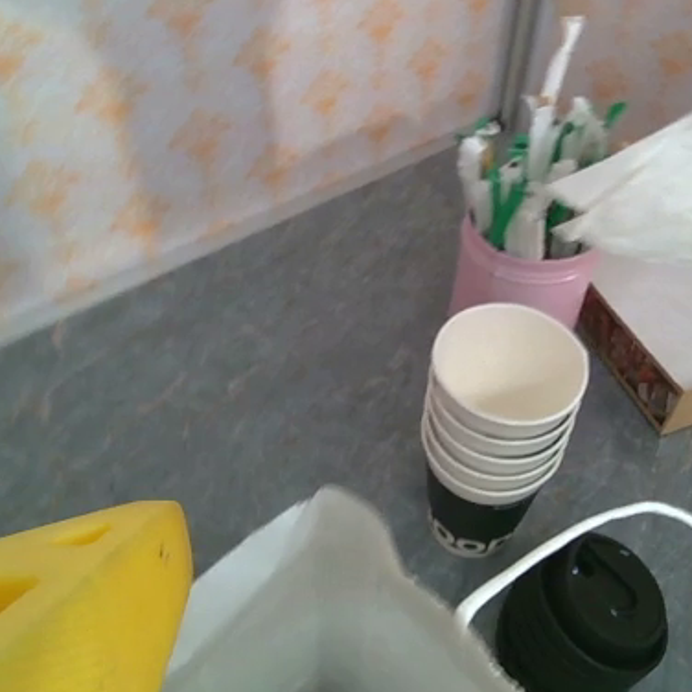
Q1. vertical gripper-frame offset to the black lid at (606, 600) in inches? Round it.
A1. Roughly 11 inches down.

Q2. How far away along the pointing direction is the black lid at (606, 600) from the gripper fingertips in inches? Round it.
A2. Close to 9 inches.

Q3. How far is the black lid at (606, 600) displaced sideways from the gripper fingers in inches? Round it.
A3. It comes to 3 inches right.

